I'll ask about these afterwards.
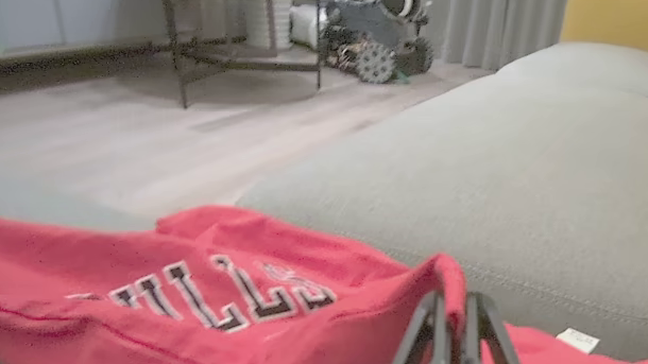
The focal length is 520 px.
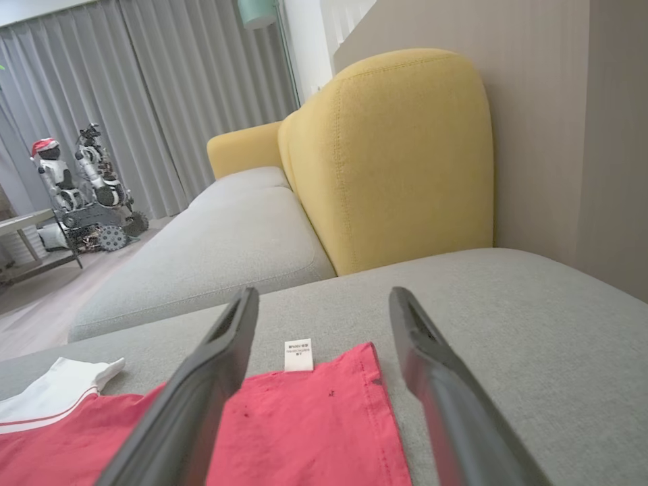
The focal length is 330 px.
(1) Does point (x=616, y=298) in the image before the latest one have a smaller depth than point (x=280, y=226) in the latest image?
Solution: Yes.
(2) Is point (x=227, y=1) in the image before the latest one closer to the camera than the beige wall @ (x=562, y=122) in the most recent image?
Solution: No.
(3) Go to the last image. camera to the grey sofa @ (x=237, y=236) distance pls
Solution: 87 centimetres.
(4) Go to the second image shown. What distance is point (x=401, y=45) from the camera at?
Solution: 95 centimetres.
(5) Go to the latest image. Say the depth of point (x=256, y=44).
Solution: 336 centimetres.
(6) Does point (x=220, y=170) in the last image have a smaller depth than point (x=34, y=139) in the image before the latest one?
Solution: No.
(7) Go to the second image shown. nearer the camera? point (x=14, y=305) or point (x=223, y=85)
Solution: Point (x=14, y=305).
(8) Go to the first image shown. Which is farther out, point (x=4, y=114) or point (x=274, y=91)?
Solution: Point (x=274, y=91).
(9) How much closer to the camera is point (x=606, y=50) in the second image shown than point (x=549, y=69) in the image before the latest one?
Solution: 111 centimetres.
